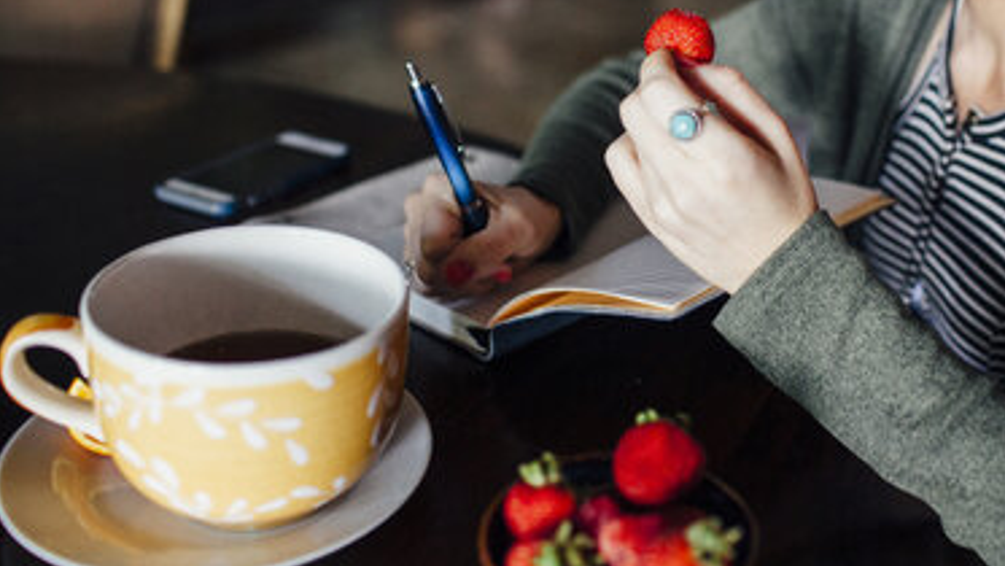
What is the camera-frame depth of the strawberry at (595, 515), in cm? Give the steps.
Edge pixels: (580, 527), (612, 496)
Real size across the line of sight: about 2.0 cm
Apparent size = sqrt((612 - 580)^2 + (527 - 496)^2) = 45 px
Focal length: about 1180 px
Depth = focal length * real size / apparent size = 1180 * 2.0 / 45 = 52.4 cm
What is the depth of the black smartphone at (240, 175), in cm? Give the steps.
Edge pixels: (174, 207), (343, 143)
Real size across the line of sight: about 16.2 cm
Apparent size = sqrt((343 - 174)^2 + (207 - 143)^2) = 181 px
Depth = focal length * real size / apparent size = 1180 * 16.2 / 181 = 105.6 cm
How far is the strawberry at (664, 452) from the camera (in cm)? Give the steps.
Edge pixels: (654, 410), (654, 506)
Real size across the line of sight: about 4.4 cm
Apparent size = 506 - 410 = 96 px
Depth = focal length * real size / apparent size = 1180 * 4.4 / 96 = 54.1 cm
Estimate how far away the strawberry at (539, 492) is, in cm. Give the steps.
Edge pixels: (520, 466), (552, 533)
Real size across the line of sight: about 3.3 cm
Apparent size = sqrt((552 - 520)^2 + (533 - 466)^2) = 74 px
Depth = focal length * real size / apparent size = 1180 * 3.3 / 74 = 52.6 cm
